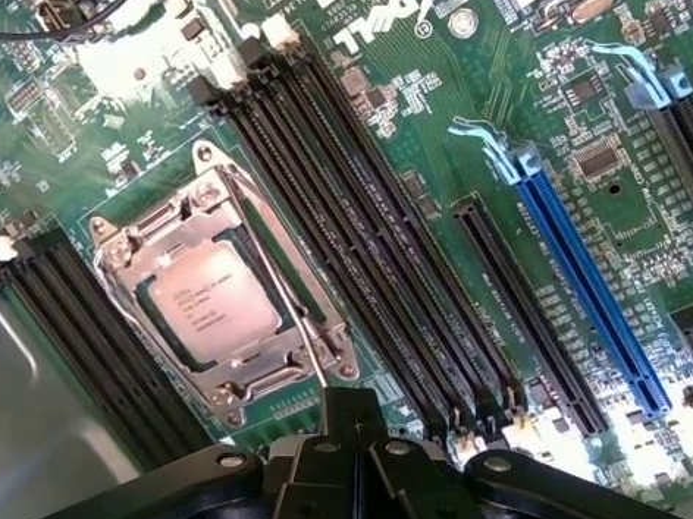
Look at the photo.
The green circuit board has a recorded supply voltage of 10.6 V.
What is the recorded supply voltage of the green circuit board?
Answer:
The recorded supply voltage of the green circuit board is 10.6 V.
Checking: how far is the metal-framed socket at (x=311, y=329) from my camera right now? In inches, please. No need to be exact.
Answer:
The distance from the camera to the metal-framed socket at (x=311, y=329) is 8 inches.
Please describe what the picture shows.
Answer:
The picture shows a green circuit board with a processor in a metal-framed socket, several long black slots and a blue slot, with a black gripper at the bottom edge.
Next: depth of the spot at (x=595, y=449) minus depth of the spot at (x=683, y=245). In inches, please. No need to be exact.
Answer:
The additional distance from the camera to the spot at (x=595, y=449), beyond the spot at (x=683, y=245), is 1 inch.
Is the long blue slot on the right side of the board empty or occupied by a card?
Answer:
The long blue slot is empty.
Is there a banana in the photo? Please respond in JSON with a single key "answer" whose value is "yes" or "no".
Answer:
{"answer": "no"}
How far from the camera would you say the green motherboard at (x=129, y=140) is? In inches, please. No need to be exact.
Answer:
The depth of the green motherboard at (x=129, y=140) is 8 inches.
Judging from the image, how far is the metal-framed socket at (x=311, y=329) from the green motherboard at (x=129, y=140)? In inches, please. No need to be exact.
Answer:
distance from the metal-framed socket at (x=311, y=329) to the green motherboard at (x=129, y=140) is roughly 4 inches
